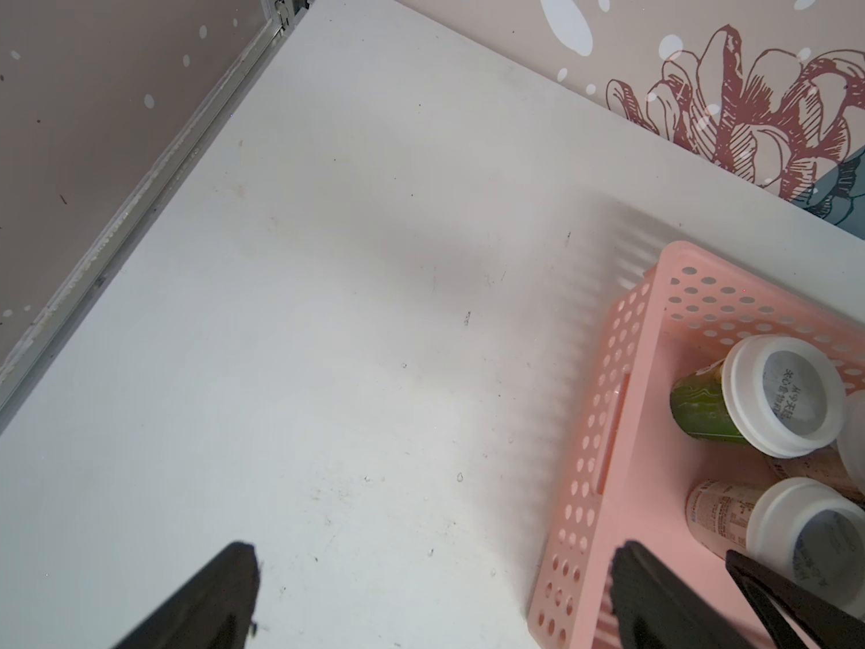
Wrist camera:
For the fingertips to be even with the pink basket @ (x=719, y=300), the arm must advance 19.2 centimetres.
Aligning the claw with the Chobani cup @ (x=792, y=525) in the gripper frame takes 18.2 centimetres to the right and 8.2 centimetres down.
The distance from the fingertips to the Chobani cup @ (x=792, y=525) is 21.3 centimetres.
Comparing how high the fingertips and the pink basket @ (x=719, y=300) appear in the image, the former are lower.
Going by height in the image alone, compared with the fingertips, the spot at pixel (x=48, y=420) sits higher.
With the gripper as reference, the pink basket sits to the right.
